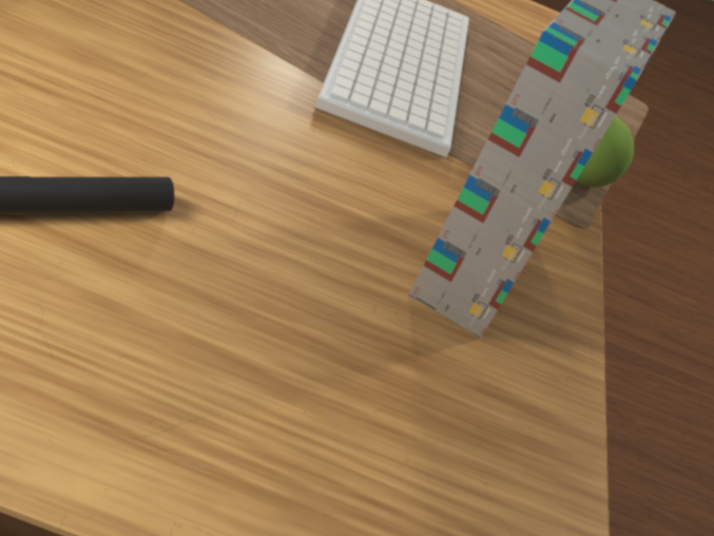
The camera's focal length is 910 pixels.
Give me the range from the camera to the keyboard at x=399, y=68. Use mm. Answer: Around 910mm.
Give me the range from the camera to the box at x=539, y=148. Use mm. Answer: Around 576mm.
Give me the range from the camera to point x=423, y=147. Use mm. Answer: Around 835mm.
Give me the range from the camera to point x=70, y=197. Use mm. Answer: Around 609mm.
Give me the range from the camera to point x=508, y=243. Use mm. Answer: Around 621mm.
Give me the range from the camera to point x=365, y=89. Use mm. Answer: Around 850mm.
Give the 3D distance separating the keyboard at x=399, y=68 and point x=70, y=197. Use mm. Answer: Around 413mm.
